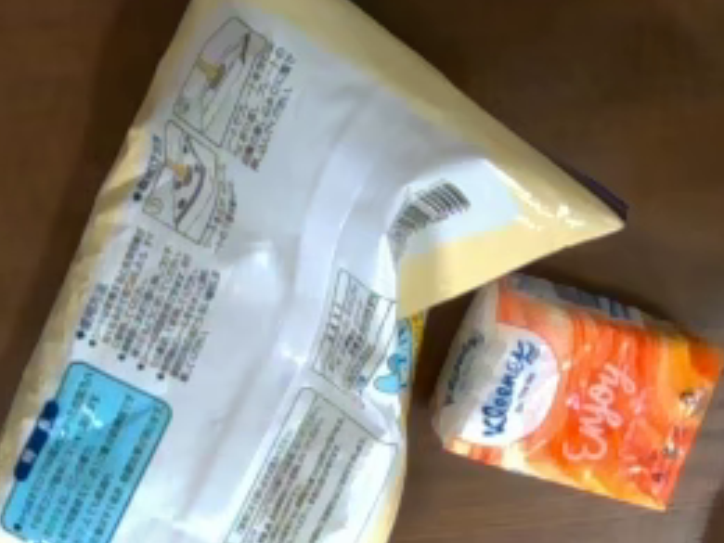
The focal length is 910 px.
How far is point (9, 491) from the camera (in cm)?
27.3
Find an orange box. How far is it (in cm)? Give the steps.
Location: (577, 385)
Endpoints: (453, 350), (696, 431)
Size in pixels = sqrt((696 - 453)**2 + (431 - 350)**2) = 256 px
Real size ~ 7.7 cm
Depth = focal length * real size / size in pixels = 910 * 7.7 / 256 = 27.4 cm
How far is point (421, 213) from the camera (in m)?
0.223
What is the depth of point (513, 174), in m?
0.221
